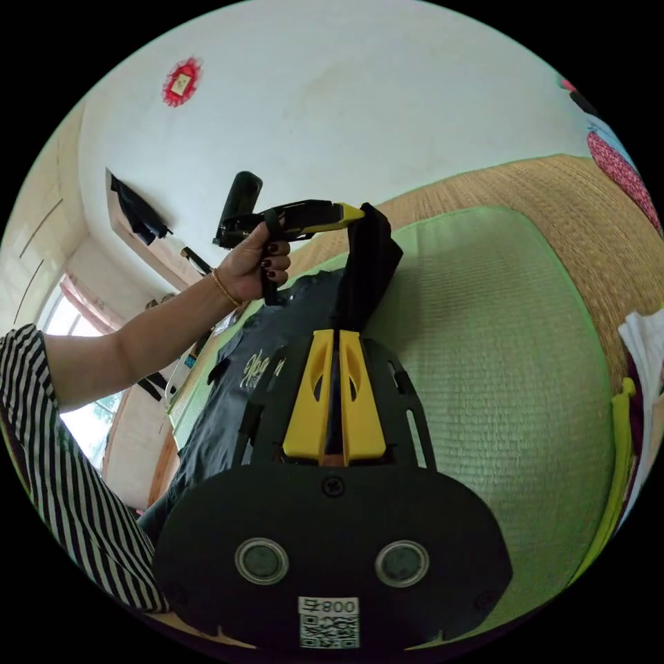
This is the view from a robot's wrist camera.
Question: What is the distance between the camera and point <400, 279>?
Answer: The depth is 430mm.

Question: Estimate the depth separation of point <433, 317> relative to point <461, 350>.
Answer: Point <433, 317> is farther by 63mm.

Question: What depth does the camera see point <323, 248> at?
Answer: Looks like 892mm.

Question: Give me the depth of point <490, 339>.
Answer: 231mm, roughly.

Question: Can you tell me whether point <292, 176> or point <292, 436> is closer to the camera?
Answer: Point <292, 436> is closest.

